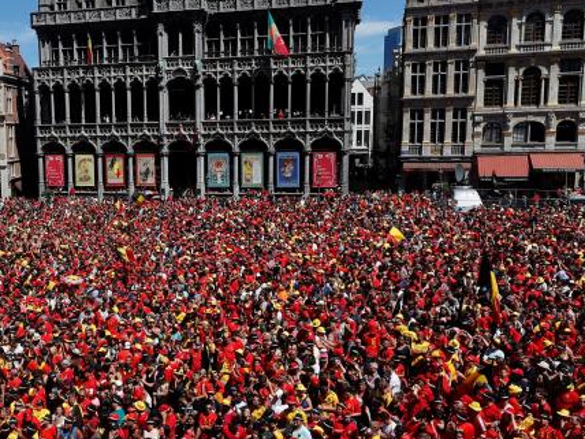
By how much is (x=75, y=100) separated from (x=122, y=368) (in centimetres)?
4175

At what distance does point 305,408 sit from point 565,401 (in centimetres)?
441

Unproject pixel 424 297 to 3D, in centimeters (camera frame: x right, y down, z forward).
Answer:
(349, 213, 1785)

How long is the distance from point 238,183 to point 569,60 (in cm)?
2444

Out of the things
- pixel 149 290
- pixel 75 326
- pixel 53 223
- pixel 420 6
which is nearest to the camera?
pixel 75 326

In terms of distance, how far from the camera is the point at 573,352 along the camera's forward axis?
14108mm

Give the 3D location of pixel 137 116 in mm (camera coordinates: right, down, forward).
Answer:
(-12748, -8378, 49184)

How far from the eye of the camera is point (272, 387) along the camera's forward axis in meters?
11.8

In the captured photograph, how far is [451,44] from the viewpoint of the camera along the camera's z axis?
4649 centimetres

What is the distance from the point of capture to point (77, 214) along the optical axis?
3382 cm

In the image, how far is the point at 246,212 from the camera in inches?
1282

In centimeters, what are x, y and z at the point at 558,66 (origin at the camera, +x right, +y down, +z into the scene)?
(1771, -1048, 4557)

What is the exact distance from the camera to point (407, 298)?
18384mm

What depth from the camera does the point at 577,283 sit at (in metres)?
19.4

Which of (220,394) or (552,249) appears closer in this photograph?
(220,394)

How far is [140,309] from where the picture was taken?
54.9 ft

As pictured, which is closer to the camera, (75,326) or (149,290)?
(75,326)

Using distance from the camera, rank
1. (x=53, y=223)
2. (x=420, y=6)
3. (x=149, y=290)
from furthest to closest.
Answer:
(x=420, y=6) > (x=53, y=223) > (x=149, y=290)

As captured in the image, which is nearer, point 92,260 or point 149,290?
point 149,290

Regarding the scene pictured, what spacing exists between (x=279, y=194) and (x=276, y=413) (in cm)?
3710

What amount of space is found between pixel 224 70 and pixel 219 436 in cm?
4068

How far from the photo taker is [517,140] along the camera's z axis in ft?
153

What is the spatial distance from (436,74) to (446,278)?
30357 mm
